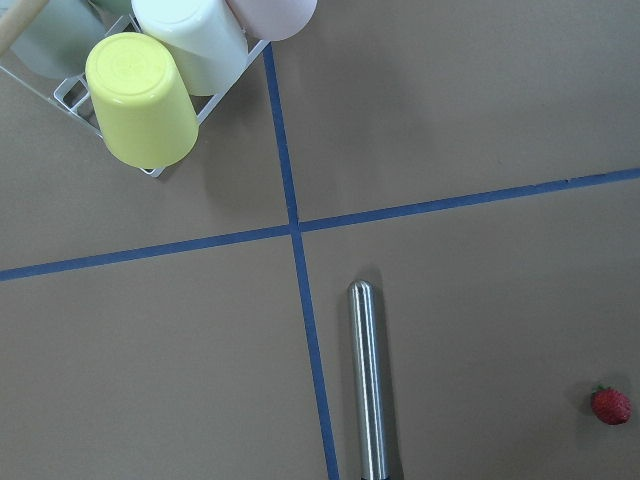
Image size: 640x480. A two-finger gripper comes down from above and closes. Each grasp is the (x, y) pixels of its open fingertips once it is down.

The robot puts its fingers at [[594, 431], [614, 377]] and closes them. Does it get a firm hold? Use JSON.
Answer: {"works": true}

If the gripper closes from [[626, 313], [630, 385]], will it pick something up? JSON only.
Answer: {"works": false, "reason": "misses"}

